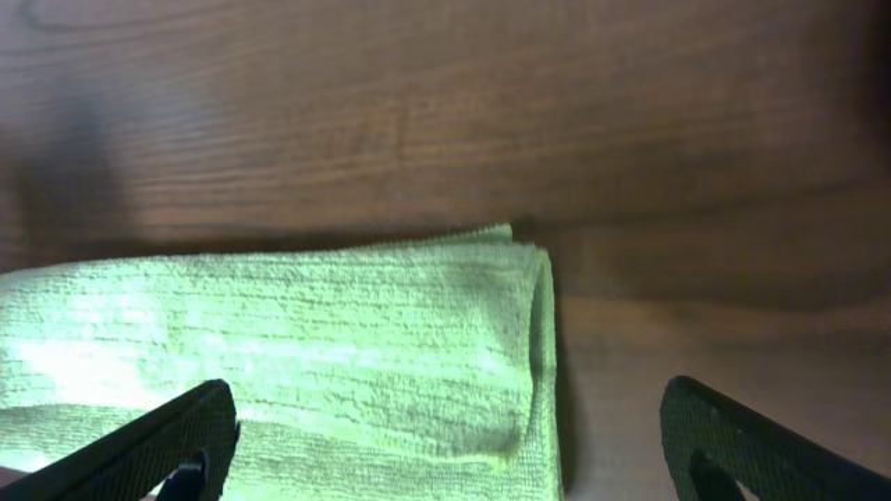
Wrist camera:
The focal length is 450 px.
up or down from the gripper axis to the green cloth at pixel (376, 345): Down.
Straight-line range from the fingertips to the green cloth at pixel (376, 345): 7.9cm.
